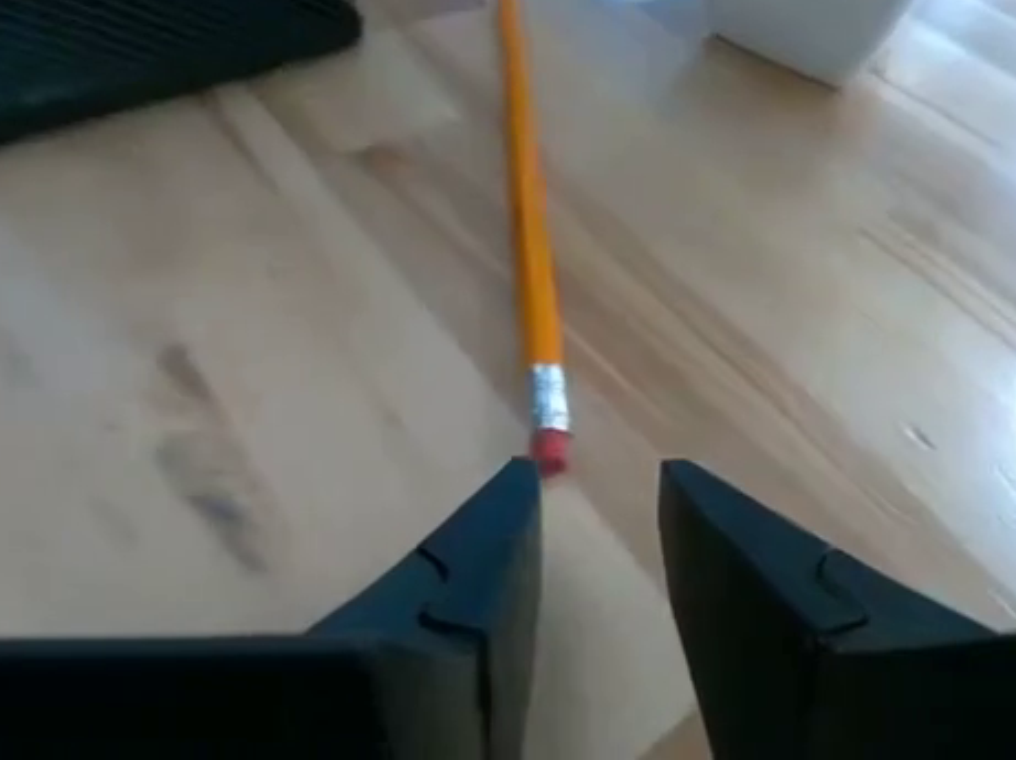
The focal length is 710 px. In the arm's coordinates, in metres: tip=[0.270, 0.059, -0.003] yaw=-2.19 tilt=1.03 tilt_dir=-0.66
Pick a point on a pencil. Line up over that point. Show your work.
Pencil: at (527, 228)
Going straight down, the gripper lands at: (595, 534)
Offset right in the picture ≈ -0.013 m
Offset up in the picture ≈ 0.073 m
Picture right, in the arm's axes = (cos(yaw), sin(yaw)) = (cos(-2.19), sin(-2.19)) = (-0.580, -0.814)
Picture up, in the arm's axes = (-sin(yaw), cos(yaw)) = (0.814, -0.580)
Move = offset right · picture right + offset up · picture up = -0.013 · (-0.580, -0.814) + 0.073 · (0.814, -0.580) = (0.067, -0.032) m
Target = tip + move = (0.270, 0.059) + (0.067, -0.032) = (0.337, 0.027) m
Distance to move = √(0.067² + (-0.032)²) = 0.074 m
Already lined up (within 0.02 m)? 0.074 ≥ 0.02, so no
